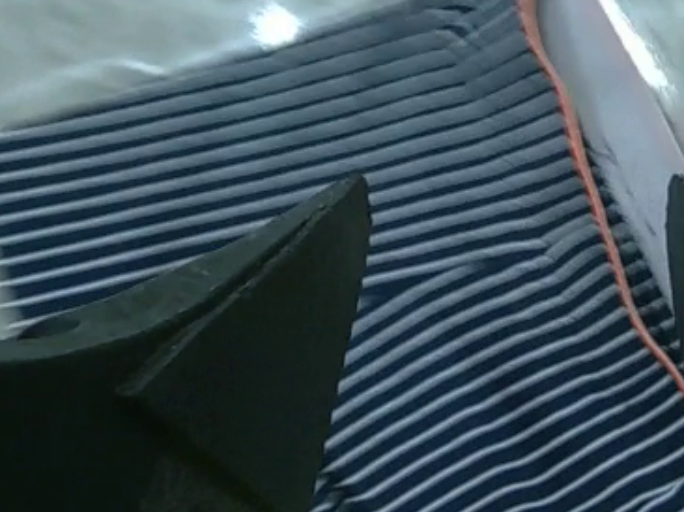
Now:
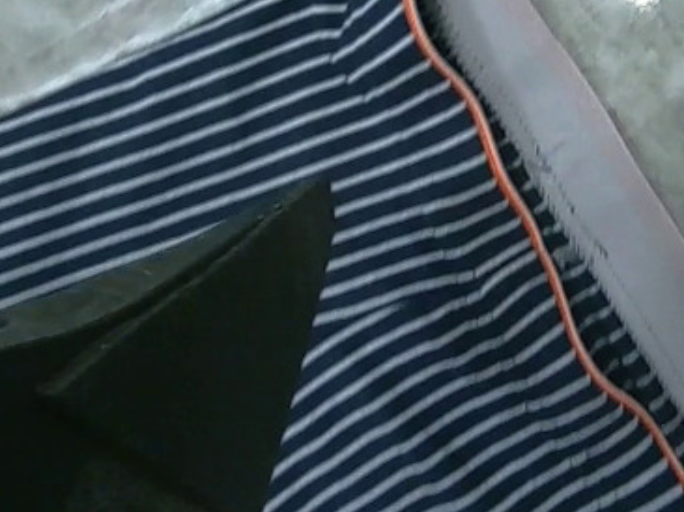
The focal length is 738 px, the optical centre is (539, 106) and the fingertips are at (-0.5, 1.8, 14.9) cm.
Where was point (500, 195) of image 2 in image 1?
[573, 174]
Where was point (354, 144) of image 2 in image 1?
[454, 123]
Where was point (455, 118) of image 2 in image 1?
[542, 108]
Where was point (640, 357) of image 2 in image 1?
[674, 325]
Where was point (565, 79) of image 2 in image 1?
[634, 89]
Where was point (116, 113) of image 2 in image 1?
[256, 81]
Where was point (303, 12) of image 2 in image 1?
[426, 14]
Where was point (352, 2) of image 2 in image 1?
[469, 11]
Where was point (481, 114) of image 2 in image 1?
[569, 108]
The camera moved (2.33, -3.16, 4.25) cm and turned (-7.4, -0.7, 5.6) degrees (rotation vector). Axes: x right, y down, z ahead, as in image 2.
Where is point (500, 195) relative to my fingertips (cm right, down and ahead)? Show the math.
Same point in image 1: (573, 174)
Lens distortion: small
Corrected for the turn = (573, 174) rotated by (7.4, 0.7, -5.6) degrees = (584, 75)
Disparity in y = 75 - 195 = -120 px
Pixels from centre = 75 - 106 = -31 px
Depth = (focal length × move down - pixels from centre × move ahead) / disparity = (738 × (-3.16) - (-31) × 4.25) / (-120) = (-2332.08 - (-131.75)) / (-120) = -2200.33 / (-120) = 18.3 cm
Right of the camera = (x - centre x) × depth / focal length = (500 - 539) × 18.3 / 738 = -1.0 cm
Down from the camera = (y - centre y) × depth / focal length = (195 - 106) × 18.3 / 738 = 2.2 cm
From the fingertips = (right, down, depth) - fingertips = (-1.0, 2.2, 18.3) - (-0.5, 1.8, 14.9) = (-0.5, 0.4, 3.4) cm
Between the fingers? no
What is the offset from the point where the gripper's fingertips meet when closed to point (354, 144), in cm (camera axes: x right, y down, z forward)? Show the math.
Same point in image 1: (454, 123)
Lens distortion: small
Corrected for the turn = (454, 123) rotated by (7.4, 0.7, -5.6) degrees = (460, 35)
Disparity in y = 35 - 144 = -109 px
Pixels from centre = 35 - 106 = -71 px
Depth = (focal length × move down - pixels from centre × move ahead) / disparity = (738 × (-3.16) - (-71) × 4.25) / (-109) = (-2332.08 - (-301.75)) / (-109) = -2030.33 / (-109) = 18.6 cm
Right of the camera = (x - centre x) × depth / focal length = (354 - 539) × 18.6 / 738 = -4.7 cm
Down from the camera = (y - centre y) × depth / focal length = (144 - 106) × 18.6 / 738 = 1.0 cm
From the fingertips = (right, down, depth) - fingertips = (-4.7, 1.0, 18.6) - (-0.5, 1.8, 14.9) = (-4.2, -0.8, 3.7) cm
Between the fingers? no
